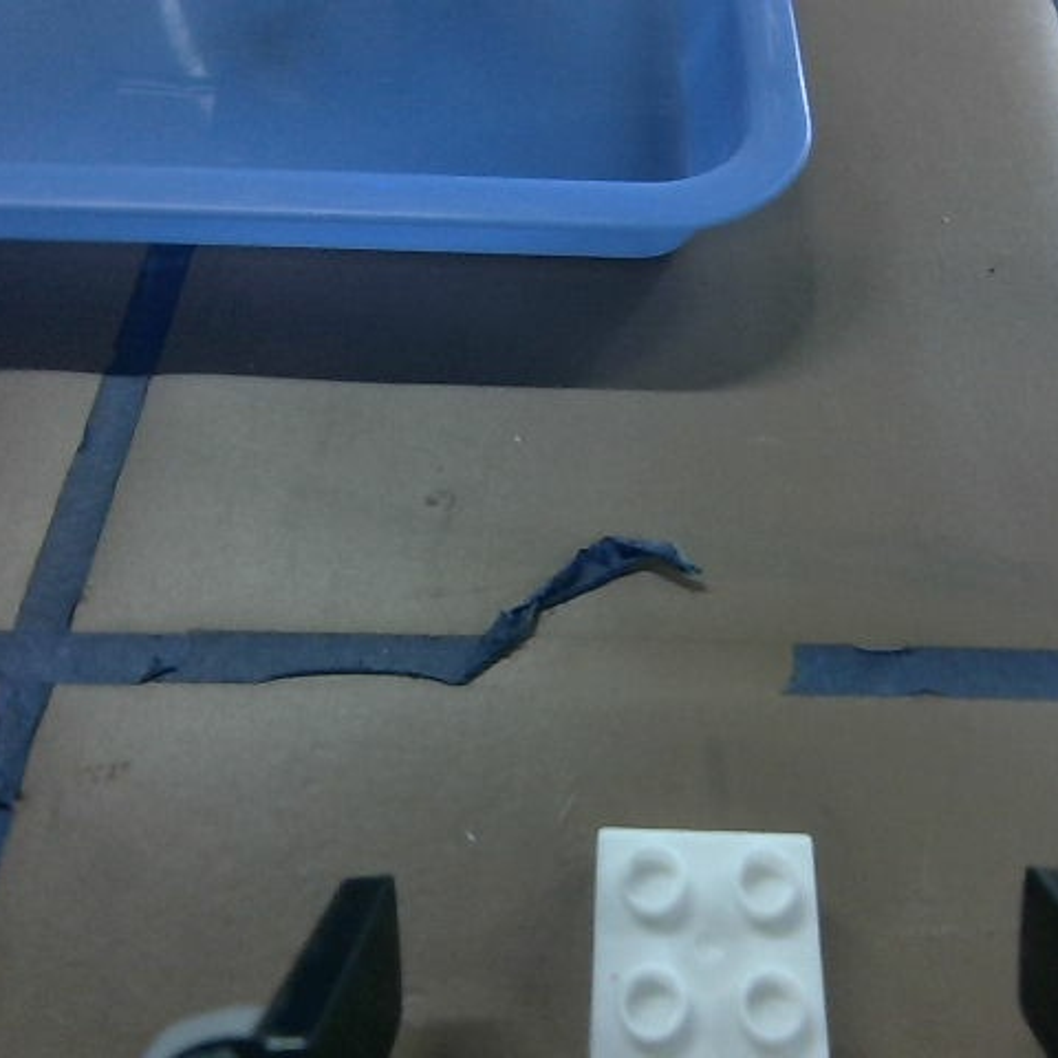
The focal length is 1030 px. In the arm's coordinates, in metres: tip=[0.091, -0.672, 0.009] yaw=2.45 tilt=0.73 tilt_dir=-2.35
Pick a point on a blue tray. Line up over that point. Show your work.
Blue tray: at (483, 126)
Spot straight below the gripper: (703, 898)
Offset right in the image ≈ -0.047 m
Offset up in the image ≈ 0.193 m
Image right, in the arm's axes = (cos(yaw), sin(yaw)) = (cos(2.45), sin(2.45)) = (-0.770, 0.638)
Image up, in the arm's axes = (-sin(yaw), cos(yaw)) = (-0.638, -0.770)
Move = offset right × image right + offset up × image up = -0.047 × (-0.770, 0.638) + 0.193 × (-0.638, -0.770) = (-0.087, -0.179) m
Goal = tip + move = (0.091, -0.672) + (-0.087, -0.179) = (0.004, -0.851) m
Length of the move = √((-0.087)² + (-0.179)²) = 0.199 m
Lined up to begin with (within 0.02 m)? 0.199 ≥ 0.02, so no
